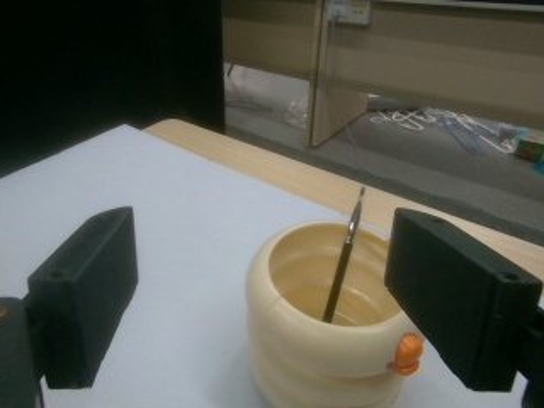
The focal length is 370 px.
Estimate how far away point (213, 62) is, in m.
1.30
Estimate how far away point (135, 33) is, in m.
1.28
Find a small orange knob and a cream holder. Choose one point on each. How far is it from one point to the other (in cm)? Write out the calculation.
Small orange knob: at (405, 352), depth ≈ 17.6 cm
Cream holder: at (318, 340), depth ≈ 17.9 cm
Gap across the image ≈ 4.1 cm
Depth gap = 17.9 - 17.6 = 0.3 cm
Straight-line distance = sqrt(gap across the image^2 + depth gap^2) = sqrt(4.1^2 + 0.3^2) = 4.1 cm
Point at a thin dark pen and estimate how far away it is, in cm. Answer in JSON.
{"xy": [344, 259], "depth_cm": 21.4}
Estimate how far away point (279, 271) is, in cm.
24.5
